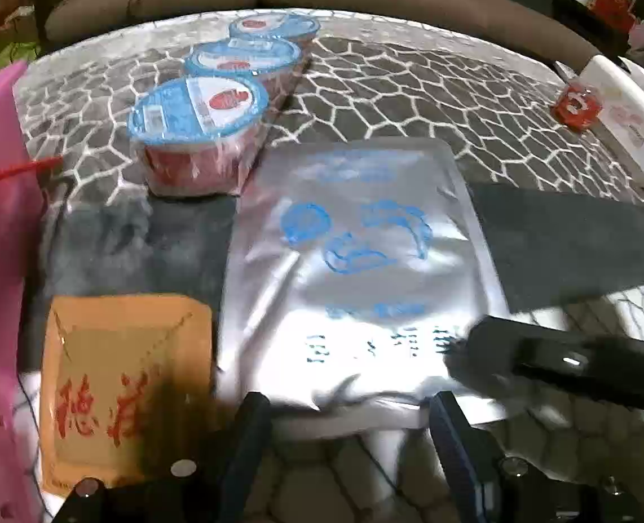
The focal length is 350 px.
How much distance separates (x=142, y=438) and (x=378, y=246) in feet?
0.415

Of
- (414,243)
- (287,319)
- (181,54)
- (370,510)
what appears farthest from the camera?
(181,54)

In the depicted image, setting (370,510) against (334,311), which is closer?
(370,510)

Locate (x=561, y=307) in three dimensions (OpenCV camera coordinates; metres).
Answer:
(0.139, 0.023, 0.167)

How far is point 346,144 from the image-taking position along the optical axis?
0.208m

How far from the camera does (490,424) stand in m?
0.128

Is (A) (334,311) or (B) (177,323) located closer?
(B) (177,323)

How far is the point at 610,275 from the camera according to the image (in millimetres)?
189

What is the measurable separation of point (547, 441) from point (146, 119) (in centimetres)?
25.0

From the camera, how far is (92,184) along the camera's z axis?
0.586 feet

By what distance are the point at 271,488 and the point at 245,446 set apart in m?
0.042

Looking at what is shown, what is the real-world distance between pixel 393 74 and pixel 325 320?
0.834ft

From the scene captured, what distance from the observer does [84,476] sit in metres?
0.078

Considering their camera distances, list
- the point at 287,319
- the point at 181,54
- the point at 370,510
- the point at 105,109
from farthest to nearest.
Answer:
the point at 181,54 → the point at 105,109 → the point at 287,319 → the point at 370,510

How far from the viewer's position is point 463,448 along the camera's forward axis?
0.256 ft

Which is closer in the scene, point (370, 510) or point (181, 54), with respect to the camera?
point (370, 510)

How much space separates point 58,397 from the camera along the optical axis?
0.090m

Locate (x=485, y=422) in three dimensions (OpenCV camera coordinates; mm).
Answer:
(71, 69, 128)

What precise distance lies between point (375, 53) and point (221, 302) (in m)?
0.299

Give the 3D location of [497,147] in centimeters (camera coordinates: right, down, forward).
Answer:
(13.7, -9.6, 24.3)

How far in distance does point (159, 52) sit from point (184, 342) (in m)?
0.323

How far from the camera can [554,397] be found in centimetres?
13.6

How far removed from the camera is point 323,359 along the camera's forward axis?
0.132m
